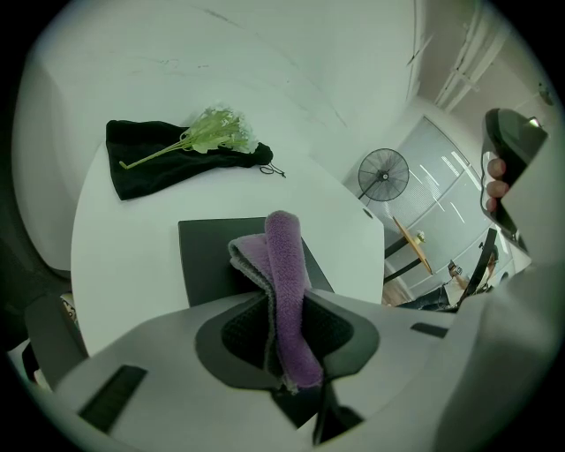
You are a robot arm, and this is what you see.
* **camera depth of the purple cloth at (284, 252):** 3.5 inches
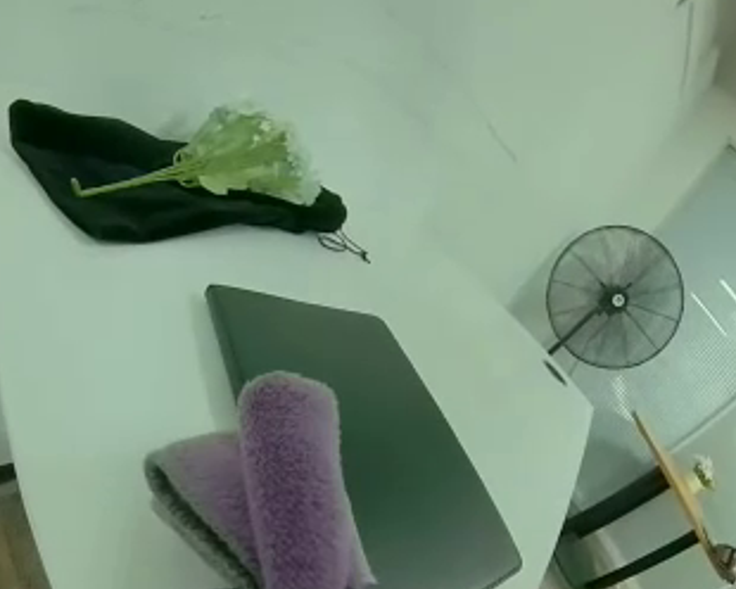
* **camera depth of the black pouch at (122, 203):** 10.3 inches
